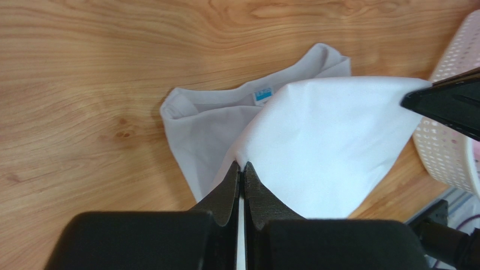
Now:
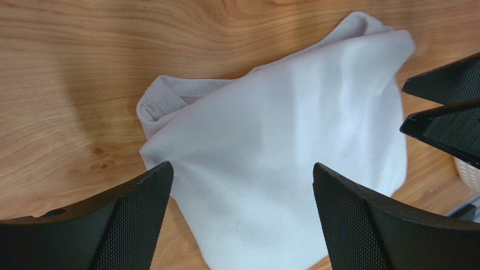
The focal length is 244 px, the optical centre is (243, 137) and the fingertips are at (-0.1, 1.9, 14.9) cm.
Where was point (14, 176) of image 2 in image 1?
[57, 137]
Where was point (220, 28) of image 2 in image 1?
[218, 32]
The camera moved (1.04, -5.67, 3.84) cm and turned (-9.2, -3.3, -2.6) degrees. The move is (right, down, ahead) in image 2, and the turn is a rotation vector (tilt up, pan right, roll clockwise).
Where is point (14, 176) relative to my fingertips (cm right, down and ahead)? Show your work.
In image 1: (57, 137)
Lens distortion: small
Corrected for the turn = (57, 137) rotated by (9.2, 3.3, 2.6) degrees = (77, 90)
Shift in y = 90 − 176 = -86 px
Pixels from centre = 90 − 137 = -47 px
Depth = (focal length × move down − pixels from centre × move ahead) ÷ shift = (244 × (-5.67) − (-47) × 3.84) ÷ (-86) = (-1383.48 − (-180.48)) ÷ (-86) = -1203 ÷ (-86) = 14.0 cm
Right of the camera ≈ -13.3 cm
Down from the camera ≈ 2.3 cm
Offset = (right, down, depth) − fingertips = (-13.3, 2.3, 14.0) − (-0.1, 1.9, 14.9) = (-13.2, 0.4, -0.9) cm
Between the fingers? no
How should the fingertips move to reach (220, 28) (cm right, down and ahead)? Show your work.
In image 1: (218, 32)
Lens distortion: small
Corrected for the turn = (218, 32) rotated by (9.2, 3.3, 2.6) degrees = (237, -19)
Shift in y = -19 − 28 = -47 px
Pixels from centre = -19 − 137 = -156 px
Depth = (focal length × move down − pixels from centre × move ahead) ÷ shift = (244 × (-5.67) − (-156) × 3.84) ÷ (-47) = (-1383.48 − (-599.04)) ÷ (-47) = -784.44 ÷ (-47) = 16.7 cm
Right of the camera = (x − centre x) × depth ÷ focal length = (220 − 243) × 16.7 ÷ 244 = -1.6 cm
Down from the camera = (y − centre y) × depth ÷ focal length = (28 − 137) × 16.7 ÷ 244 = -7.5 cm
Offset = (right, down, depth) − fingertips = (-1.6, -7.5, 16.7) − (-0.1, 1.9, 14.9) = (-1.5, -9.4, 1.8) cm
Between the fingers? no
